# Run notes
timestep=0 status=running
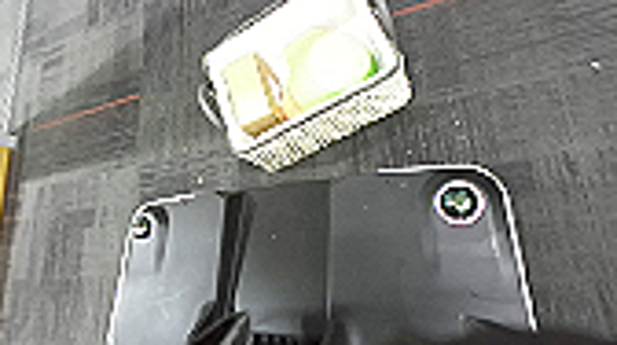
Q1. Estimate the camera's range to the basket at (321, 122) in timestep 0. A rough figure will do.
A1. 664 millimetres

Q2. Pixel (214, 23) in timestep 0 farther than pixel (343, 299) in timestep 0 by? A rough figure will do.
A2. 598 millimetres

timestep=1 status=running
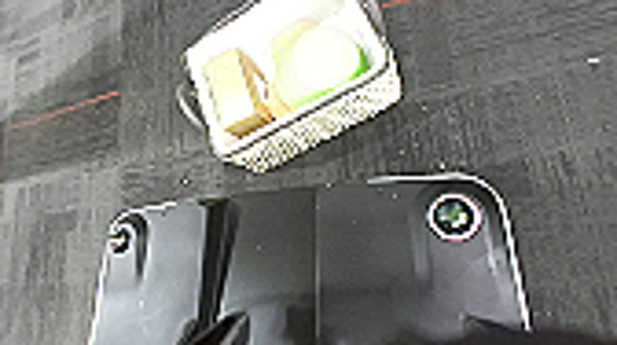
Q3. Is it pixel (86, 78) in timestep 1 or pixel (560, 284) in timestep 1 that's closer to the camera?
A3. Pixel (560, 284) in timestep 1

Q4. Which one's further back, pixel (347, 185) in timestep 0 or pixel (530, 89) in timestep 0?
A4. Pixel (530, 89) in timestep 0

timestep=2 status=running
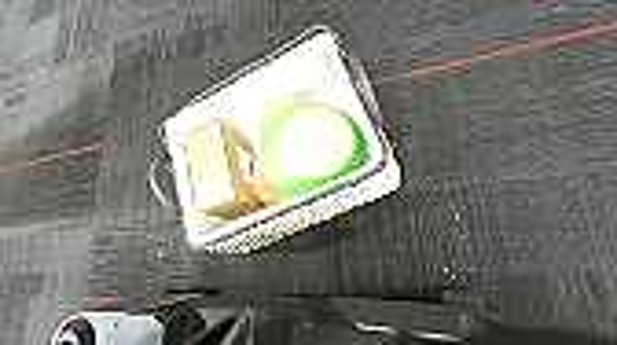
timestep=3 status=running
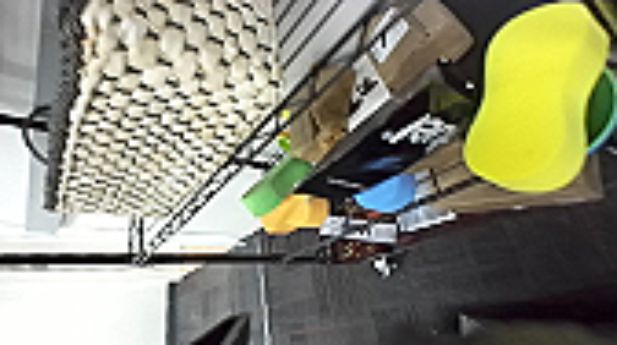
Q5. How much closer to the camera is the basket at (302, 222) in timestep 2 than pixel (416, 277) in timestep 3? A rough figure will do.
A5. 633 millimetres

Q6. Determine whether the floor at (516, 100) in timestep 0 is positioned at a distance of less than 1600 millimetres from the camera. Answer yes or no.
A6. Yes

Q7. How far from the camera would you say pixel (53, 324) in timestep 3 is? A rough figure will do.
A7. 2726 millimetres

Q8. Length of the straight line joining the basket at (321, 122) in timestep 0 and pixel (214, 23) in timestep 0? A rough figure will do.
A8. 612 millimetres

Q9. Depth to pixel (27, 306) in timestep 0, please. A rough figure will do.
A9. 1149 millimetres

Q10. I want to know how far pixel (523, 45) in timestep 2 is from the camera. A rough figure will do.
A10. 591 millimetres

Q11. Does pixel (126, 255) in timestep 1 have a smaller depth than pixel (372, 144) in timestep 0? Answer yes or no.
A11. Yes

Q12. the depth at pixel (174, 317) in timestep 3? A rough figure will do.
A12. 3278 millimetres

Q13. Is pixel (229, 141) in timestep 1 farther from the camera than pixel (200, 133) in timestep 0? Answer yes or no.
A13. No

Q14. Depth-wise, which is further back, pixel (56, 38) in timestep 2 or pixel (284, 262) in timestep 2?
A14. Pixel (56, 38) in timestep 2

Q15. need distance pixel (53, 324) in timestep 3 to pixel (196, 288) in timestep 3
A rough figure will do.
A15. 1206 millimetres

